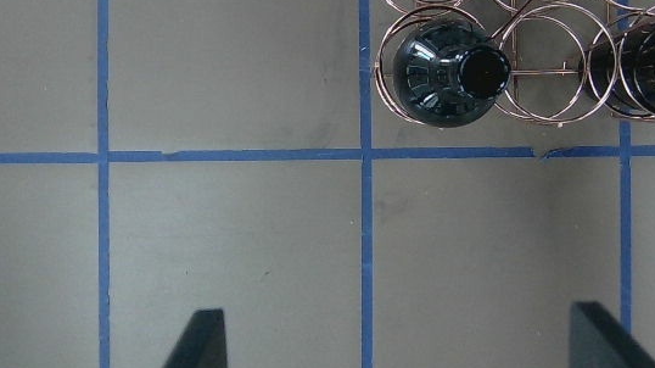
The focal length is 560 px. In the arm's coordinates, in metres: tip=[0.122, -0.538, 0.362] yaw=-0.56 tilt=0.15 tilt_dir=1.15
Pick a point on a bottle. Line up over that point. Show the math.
Bottle: at (451, 70)
Where the gripper would land: (375, 194)
Gap right in the picture ~ 0.035 m
Gap up in the picture ~ 0.085 m
Picture right, in the arm's axes = (cos(yaw), sin(yaw)) = (cos(-0.56), sin(-0.56)) = (0.847, -0.531)
Picture up, in the arm's axes = (-sin(yaw), cos(yaw)) = (0.531, 0.847)
Move = gap right * picture right + gap up * picture up = 0.035 * (0.847, -0.531) + 0.085 * (0.531, 0.847) = (0.075, 0.053) m
Goal = tip + move = (0.122, -0.538) + (0.075, 0.053) = (0.197, -0.485) m
Distance to move = sqrt(0.075**2 + 0.053**2) = 0.092 m
Lined up before the move (within 0.02 m)? 0.092 >= 0.02, so no
